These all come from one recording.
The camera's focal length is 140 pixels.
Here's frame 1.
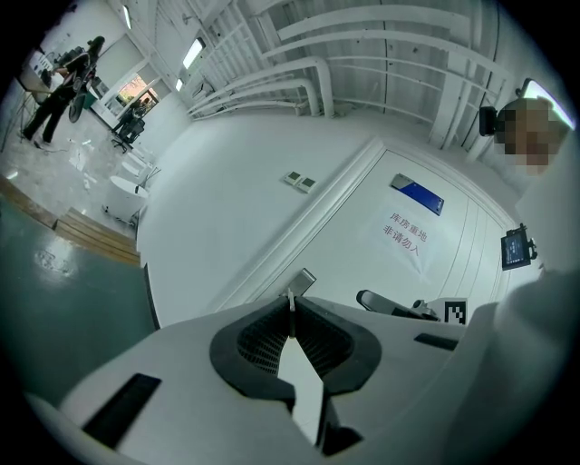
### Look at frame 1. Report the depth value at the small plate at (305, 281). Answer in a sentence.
It's 535 millimeters away.

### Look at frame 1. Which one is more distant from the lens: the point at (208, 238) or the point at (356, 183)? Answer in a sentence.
That would be the point at (208, 238).

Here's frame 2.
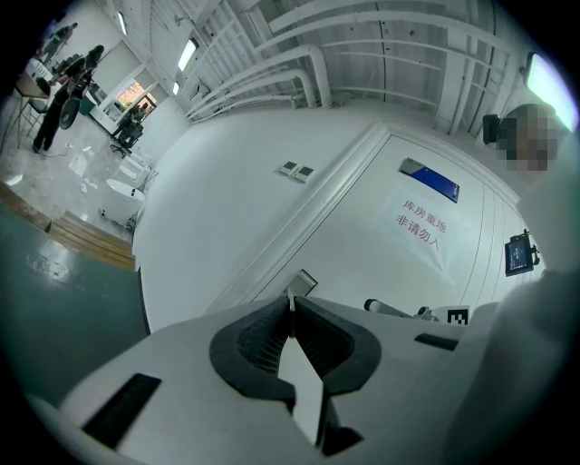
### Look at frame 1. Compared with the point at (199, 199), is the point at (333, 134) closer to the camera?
yes

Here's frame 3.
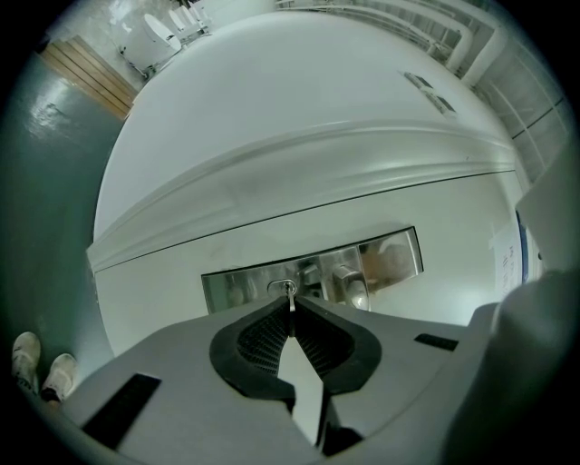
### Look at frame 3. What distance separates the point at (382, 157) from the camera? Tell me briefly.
Approximately 164 millimeters.

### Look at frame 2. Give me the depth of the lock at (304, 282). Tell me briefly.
Close to 435 millimeters.

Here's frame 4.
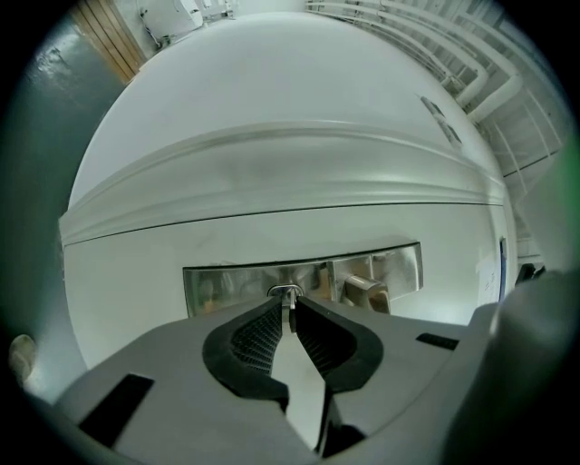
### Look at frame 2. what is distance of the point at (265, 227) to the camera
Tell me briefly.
585 millimeters.

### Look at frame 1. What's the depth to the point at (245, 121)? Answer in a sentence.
It's about 1541 millimeters away.

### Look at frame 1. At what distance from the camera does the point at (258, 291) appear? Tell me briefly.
Somewhere near 577 millimeters.

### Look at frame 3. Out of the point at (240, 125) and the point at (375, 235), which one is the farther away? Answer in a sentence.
The point at (240, 125) is the farther one.

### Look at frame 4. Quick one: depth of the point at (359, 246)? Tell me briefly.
Maybe 153 millimeters.

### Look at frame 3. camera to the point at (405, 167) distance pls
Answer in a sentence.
The camera is 164 millimeters from the point at (405, 167).

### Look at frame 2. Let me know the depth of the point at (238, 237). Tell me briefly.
Somewhere near 607 millimeters.

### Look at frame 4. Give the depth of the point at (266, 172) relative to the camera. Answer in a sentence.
The camera is 152 millimeters from the point at (266, 172).

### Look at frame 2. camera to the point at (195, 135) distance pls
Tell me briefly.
2246 millimeters from the camera.

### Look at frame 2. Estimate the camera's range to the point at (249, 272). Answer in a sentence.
That's 499 millimeters.

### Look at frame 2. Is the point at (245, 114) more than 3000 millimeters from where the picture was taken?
no

